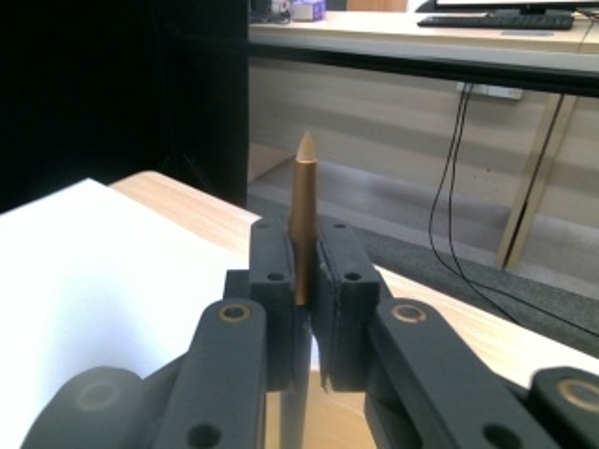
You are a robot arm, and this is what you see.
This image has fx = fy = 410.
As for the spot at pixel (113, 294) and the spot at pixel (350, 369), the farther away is the spot at pixel (113, 294).
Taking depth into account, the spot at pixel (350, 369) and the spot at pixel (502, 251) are 1.55 meters apart.
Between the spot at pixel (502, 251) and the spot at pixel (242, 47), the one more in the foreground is the spot at pixel (242, 47).
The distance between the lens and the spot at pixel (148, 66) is 1.32 meters.
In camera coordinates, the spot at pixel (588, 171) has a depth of 1.20 meters.
